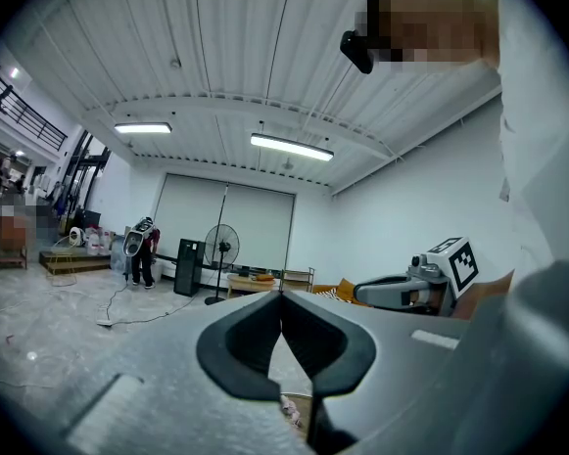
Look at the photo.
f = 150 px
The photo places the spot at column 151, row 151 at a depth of 2.65 metres.
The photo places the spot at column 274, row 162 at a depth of 3.08 metres.
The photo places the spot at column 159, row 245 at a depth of 3.06 metres.
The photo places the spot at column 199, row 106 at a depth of 1.38 metres.
